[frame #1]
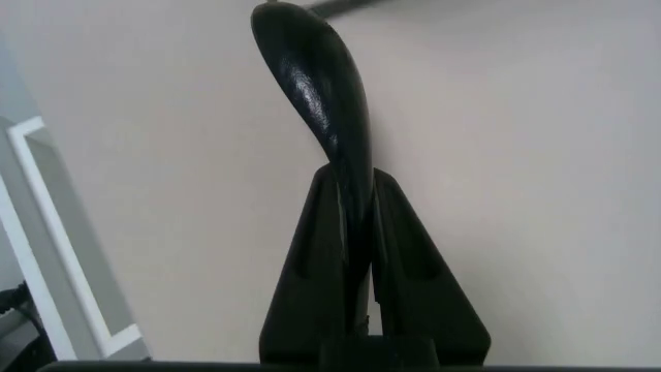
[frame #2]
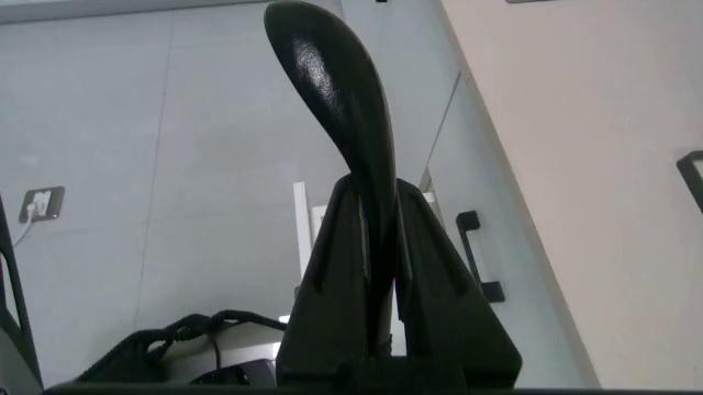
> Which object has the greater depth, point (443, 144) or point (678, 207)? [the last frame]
point (443, 144)
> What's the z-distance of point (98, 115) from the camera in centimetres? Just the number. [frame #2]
135.5
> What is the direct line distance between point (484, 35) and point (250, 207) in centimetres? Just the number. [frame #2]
91.9
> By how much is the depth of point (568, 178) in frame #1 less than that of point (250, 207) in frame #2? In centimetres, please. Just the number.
93.2
